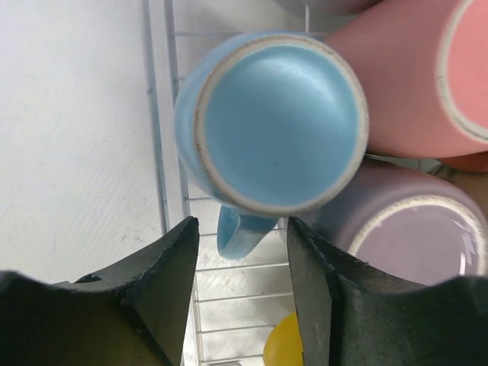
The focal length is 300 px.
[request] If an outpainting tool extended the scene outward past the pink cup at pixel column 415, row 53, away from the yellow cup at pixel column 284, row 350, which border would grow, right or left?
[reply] Right
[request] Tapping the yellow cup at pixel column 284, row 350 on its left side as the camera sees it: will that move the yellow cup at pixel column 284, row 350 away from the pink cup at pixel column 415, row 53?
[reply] No
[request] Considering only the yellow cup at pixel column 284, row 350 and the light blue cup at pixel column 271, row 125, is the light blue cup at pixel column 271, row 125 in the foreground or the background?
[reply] The foreground
